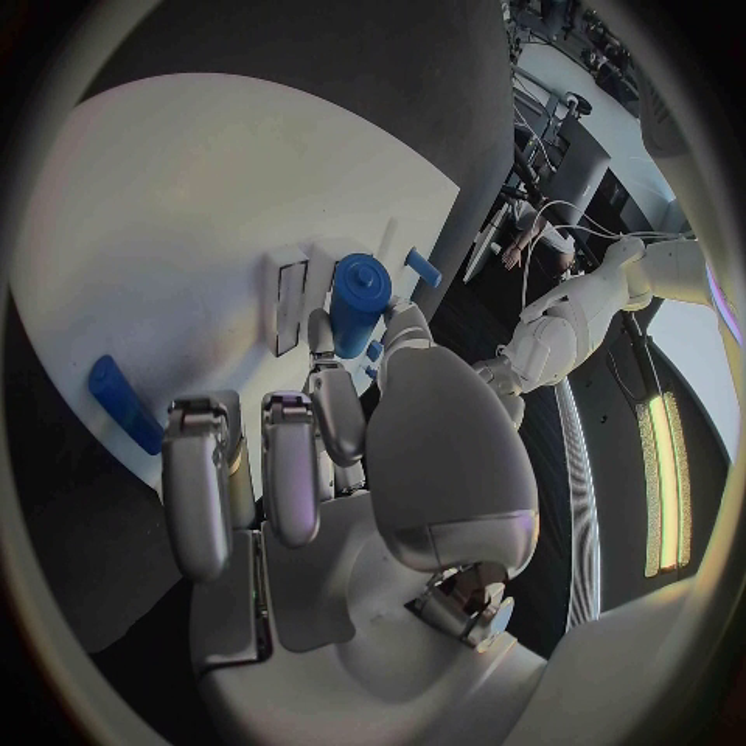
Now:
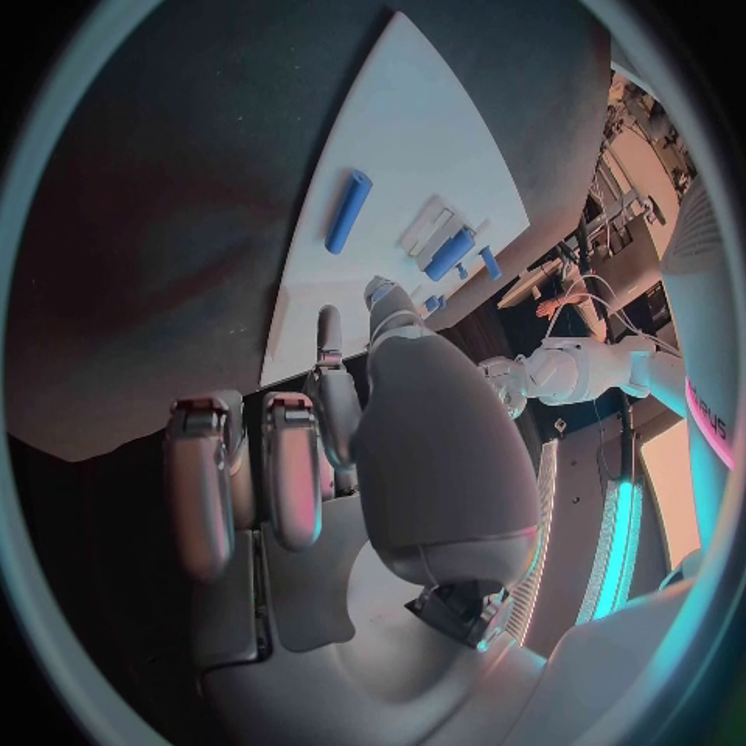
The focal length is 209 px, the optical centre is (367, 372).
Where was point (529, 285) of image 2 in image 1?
[486, 245]
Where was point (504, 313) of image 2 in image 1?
[472, 283]
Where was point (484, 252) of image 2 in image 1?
[410, 259]
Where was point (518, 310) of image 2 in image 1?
[485, 272]
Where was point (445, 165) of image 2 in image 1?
[237, 208]
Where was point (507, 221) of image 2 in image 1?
[431, 203]
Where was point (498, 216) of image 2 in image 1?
[407, 205]
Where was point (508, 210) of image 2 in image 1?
[419, 187]
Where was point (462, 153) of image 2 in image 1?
[255, 163]
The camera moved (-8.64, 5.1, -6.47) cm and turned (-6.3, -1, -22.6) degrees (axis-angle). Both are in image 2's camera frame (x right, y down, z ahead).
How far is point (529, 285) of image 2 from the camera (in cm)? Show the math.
Match in image 1: (486, 245)
Lens distortion: too large to triangulate
Depth by eye ≈ 150.9 cm
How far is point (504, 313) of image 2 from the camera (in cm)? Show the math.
Match in image 1: (472, 283)
Lens distortion: too large to triangulate
Depth by eye ≈ 225.2 cm
